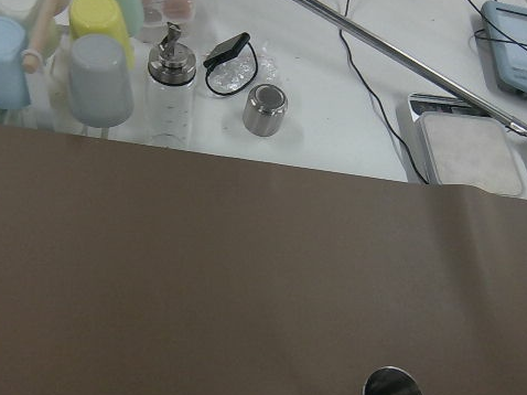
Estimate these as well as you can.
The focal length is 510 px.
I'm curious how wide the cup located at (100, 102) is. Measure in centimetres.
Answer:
6
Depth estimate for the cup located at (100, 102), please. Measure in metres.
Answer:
0.56
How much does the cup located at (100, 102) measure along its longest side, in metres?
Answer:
0.10
